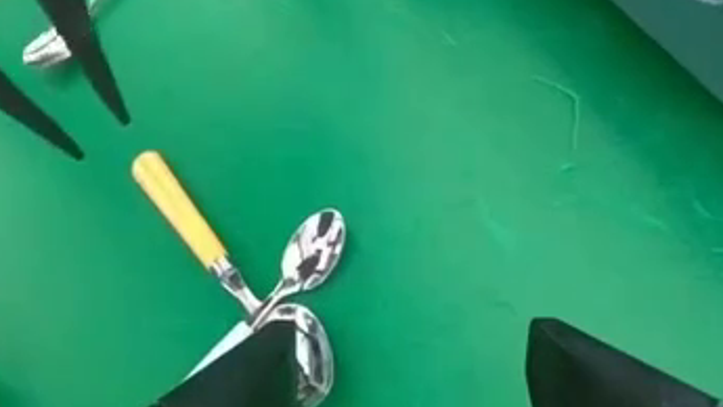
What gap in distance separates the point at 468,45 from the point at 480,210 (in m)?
0.09

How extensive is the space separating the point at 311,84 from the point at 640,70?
0.549 ft

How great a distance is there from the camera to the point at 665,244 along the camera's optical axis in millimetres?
281

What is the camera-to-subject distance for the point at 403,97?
355 mm

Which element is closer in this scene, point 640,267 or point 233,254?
point 640,267

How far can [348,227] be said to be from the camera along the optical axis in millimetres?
333

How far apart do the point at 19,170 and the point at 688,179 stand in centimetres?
38.3

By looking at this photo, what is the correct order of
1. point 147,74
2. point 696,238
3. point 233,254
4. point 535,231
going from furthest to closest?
point 147,74
point 233,254
point 535,231
point 696,238

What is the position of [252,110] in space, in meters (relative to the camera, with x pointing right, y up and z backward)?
(-0.062, 0.052, -0.385)

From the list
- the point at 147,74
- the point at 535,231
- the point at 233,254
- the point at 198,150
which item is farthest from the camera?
the point at 147,74

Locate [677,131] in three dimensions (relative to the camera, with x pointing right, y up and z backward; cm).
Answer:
(13.7, 3.1, -29.8)

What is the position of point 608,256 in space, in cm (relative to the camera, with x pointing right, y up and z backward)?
(10.3, -2.3, -28.6)

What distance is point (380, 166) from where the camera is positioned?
1.121ft

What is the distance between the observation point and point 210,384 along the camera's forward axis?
7.8 centimetres

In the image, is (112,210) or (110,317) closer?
(110,317)

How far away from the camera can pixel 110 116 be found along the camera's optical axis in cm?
42.2

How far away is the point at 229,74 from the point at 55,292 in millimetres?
160

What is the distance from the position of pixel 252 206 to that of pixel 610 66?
0.19 m

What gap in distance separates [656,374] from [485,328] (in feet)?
0.69

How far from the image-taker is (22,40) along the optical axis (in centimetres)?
48.3

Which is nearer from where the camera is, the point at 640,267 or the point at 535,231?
the point at 640,267

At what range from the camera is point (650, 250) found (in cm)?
28.2

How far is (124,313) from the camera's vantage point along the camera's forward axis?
14.06 inches
